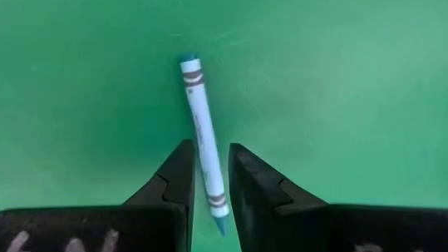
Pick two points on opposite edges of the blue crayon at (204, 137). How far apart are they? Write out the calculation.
True span ≈ 9.4 cm
Edges: (189, 57), (224, 235)
Span in the image = sqrt((224 - 189)^2 + (235 - 57)^2) = 181 px
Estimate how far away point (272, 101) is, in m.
0.136
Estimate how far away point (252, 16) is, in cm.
12.9
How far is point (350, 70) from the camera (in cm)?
13.7
